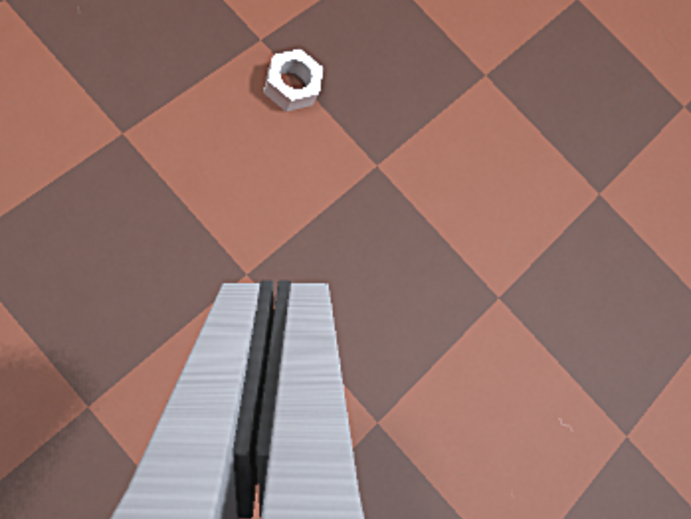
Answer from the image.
left shift needed to align gripper with the surface at [90, 159]? (Y/N)
Y

How far forward until the jaws are level with the nut, in mm?
about 96 millimetres

In the wrist camera's image, what's the vertical gap between the nut and the gripper's pointing direction, in mm?
8 millimetres up

